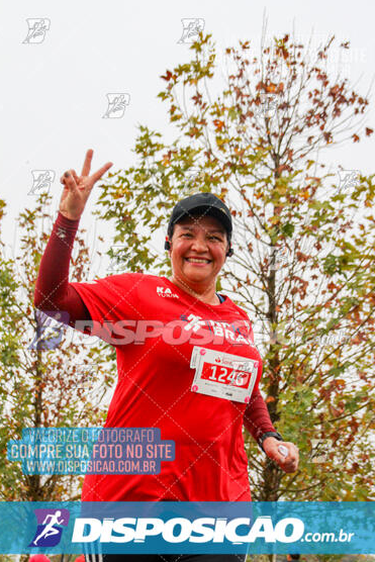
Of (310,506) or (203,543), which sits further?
(310,506)

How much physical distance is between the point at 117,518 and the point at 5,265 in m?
5.84

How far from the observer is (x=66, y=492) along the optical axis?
8.84 metres

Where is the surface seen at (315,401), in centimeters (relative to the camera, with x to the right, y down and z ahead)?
(106, 99, 457)

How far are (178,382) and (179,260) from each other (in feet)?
1.90

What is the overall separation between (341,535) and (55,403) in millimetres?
4094

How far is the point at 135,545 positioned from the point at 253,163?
12.8 feet

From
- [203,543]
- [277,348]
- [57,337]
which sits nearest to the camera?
[203,543]

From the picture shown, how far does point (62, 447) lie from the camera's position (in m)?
7.73

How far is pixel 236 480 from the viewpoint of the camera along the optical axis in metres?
2.13

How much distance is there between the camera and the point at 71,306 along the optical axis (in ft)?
6.28

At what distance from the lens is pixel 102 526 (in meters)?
1.97

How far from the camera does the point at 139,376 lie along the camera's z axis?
2.04 meters

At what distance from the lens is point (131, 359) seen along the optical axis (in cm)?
207

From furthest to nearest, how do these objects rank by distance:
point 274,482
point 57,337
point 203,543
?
1. point 57,337
2. point 274,482
3. point 203,543

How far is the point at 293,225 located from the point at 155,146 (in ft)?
4.88

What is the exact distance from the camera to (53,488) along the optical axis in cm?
854

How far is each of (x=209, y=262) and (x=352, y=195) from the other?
9.27 ft

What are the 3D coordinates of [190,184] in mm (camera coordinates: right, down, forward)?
(28, -882, 5060)

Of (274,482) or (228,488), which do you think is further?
(274,482)

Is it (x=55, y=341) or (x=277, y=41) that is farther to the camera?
(x=55, y=341)

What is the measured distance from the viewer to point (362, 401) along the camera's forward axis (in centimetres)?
430

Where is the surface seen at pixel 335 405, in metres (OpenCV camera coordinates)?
(1.18, 1.00, 4.44)
